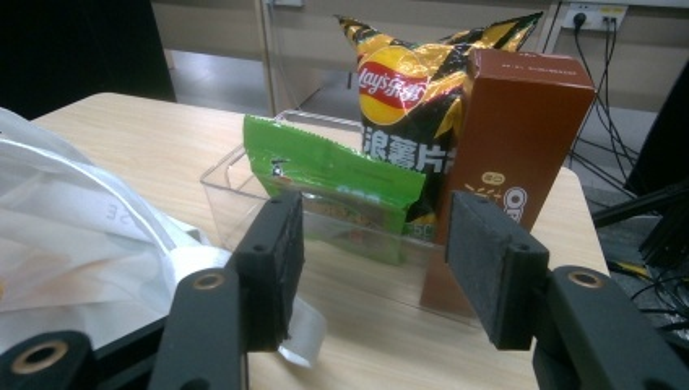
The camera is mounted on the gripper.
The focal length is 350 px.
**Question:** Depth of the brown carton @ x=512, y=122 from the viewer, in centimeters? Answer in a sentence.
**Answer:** That's 17.6 centimetres.

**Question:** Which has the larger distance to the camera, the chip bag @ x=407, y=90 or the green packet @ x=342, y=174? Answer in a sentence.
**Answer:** The chip bag is more distant.

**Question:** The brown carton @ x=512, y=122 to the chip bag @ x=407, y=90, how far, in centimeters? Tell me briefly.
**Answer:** About 9.0 centimetres apart.

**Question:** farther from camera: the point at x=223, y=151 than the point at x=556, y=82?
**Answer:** Yes.

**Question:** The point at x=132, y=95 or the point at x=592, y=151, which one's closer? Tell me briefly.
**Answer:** Should be the point at x=132, y=95.

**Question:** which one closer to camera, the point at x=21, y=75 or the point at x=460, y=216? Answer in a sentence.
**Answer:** The closer one is the point at x=460, y=216.

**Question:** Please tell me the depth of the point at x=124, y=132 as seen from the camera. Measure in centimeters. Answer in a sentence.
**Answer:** It's about 52.6 centimetres away.

